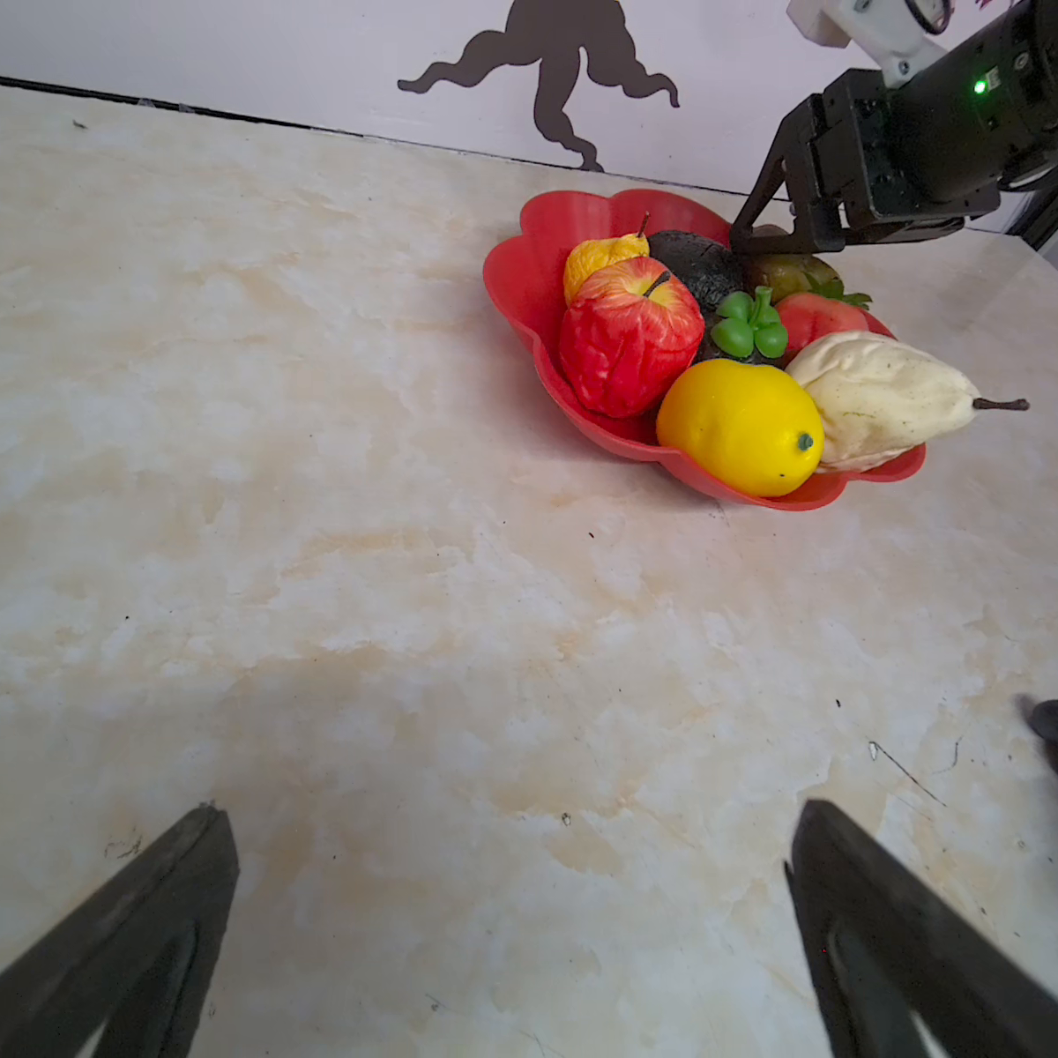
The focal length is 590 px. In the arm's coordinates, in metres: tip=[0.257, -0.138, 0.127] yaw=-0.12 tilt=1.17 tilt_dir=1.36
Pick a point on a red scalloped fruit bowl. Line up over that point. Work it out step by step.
Red scalloped fruit bowl: pixel (563, 218)
Where the gripper would land: (426, 934)
Error right in the picture ≈ 0.054 m
Error up in the picture ≈ 0.348 m
Picture right, in the arm's axes = (cos(yaw), sin(yaw)) = (cos(-0.12), sin(-0.12)) = (0.993, -0.120)
Picture up, in the arm's axes = (-sin(yaw), cos(yaw)) = (0.120, 0.993)
Move = error right · picture right + error up · picture up = 0.054 · (0.993, -0.120) + 0.348 · (0.120, 0.993) = (0.095, 0.339) m
New position = tip + move = (0.257, -0.138) + (0.095, 0.339) = (0.352, 0.201) m
Distance to move = √(0.095² + 0.339²) = 0.352 m
Lined up before the move (within 0.02 m)? 0.352 ≥ 0.02, so no
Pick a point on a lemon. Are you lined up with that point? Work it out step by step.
Lemon: pixel (740, 416)
Where the gripper would land: (426, 934)
Error right in the picture ≈ 0.116 m
Error up in the picture ≈ 0.172 m
Picture right, in the arm's axes = (cos(yaw), sin(yaw)) = (cos(-0.12), sin(-0.12)) = (0.993, -0.120)
Picture up, in the arm's axes = (-sin(yaw), cos(yaw)) = (0.120, 0.993)
Move = error right · picture right + error up · picture up = 0.116 · (0.993, -0.120) + 0.172 · (0.120, 0.993) = (0.136, 0.157) m
New position = tip + move = (0.257, -0.138) + (0.136, 0.157) = (0.393, 0.019) m
Distance to move = √(0.136² + 0.157²) = 0.208 m
Lined up (within 0.02 m)? 0.208 ≥ 0.02, so no
